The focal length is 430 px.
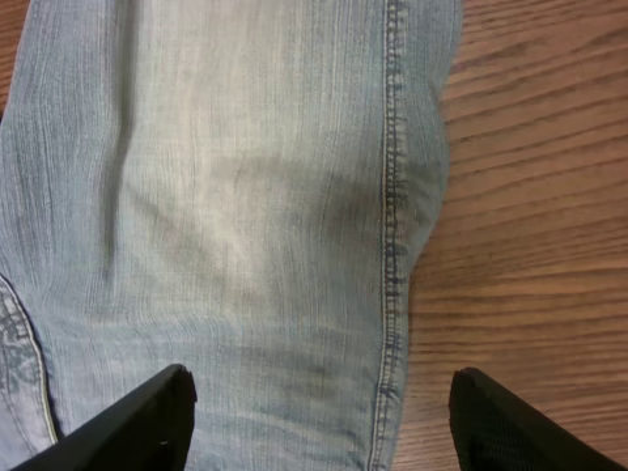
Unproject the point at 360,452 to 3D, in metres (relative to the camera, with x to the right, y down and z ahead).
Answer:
(0.029, 0.136, 0.266)

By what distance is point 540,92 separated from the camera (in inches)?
8.36

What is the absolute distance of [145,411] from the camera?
0.072 meters

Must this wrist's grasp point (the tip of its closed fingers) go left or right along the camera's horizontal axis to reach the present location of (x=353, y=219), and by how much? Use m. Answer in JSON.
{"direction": "right", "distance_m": 0.021}

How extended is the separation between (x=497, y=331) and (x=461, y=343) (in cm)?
2.1

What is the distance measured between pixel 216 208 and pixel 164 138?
5.0cm

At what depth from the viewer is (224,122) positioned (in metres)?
0.237

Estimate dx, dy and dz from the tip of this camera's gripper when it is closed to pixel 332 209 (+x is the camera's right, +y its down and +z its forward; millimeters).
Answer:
(9, -49, 143)

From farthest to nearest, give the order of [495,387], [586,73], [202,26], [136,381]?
[136,381], [202,26], [586,73], [495,387]

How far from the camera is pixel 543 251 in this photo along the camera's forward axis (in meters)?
0.228

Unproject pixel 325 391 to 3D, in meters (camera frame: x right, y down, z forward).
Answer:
(0.007, 0.096, 0.261)

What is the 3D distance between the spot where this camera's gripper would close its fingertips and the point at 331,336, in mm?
161

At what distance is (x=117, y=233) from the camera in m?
0.259

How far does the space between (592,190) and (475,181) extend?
6.0cm

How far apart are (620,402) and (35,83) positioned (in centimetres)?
38.4

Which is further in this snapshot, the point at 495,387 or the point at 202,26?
the point at 202,26

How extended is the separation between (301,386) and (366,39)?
0.203m

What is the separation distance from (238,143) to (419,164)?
3.94 inches

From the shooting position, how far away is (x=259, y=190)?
0.794 ft

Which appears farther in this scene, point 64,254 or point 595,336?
point 64,254

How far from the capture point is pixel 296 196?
0.240m

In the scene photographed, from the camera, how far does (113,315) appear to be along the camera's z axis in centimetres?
27.0

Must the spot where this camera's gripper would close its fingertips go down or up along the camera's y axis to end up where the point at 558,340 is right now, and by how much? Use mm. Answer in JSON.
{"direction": "down", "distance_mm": 25}

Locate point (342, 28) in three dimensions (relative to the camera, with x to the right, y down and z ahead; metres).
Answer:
(0.015, -0.108, 0.219)

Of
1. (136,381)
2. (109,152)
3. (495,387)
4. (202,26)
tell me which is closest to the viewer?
(495,387)

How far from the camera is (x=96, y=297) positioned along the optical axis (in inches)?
10.60
